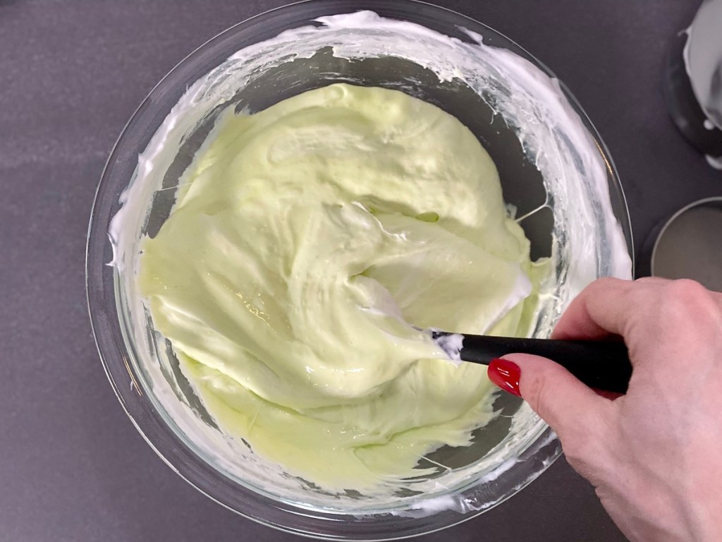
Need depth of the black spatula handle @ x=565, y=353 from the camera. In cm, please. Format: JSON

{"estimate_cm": 29.5}

